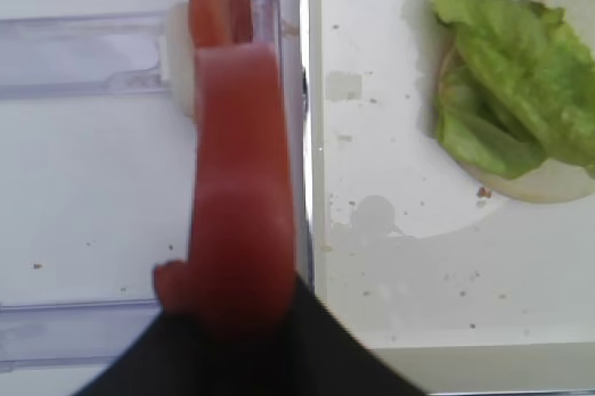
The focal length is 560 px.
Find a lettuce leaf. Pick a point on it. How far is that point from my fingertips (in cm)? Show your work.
Where the fingertips would meet: pixel (244, 298), depth ≈ 12.1 cm
Lettuce leaf: pixel (538, 76), depth ≈ 19.9 cm
Forward = object depth - fingertip depth = 19.9 - 12.1 = 7.8 cm
Right of the fingertips ≈ 10.4 cm
Down from the fingertips ≈ -6.1 cm
Total distance = √(forward² + right² + down²) = √(7.8² + 10.4² + (-6.1)²) = 14.4 cm
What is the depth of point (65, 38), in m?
0.242
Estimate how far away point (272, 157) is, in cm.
8.6
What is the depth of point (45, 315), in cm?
28.3
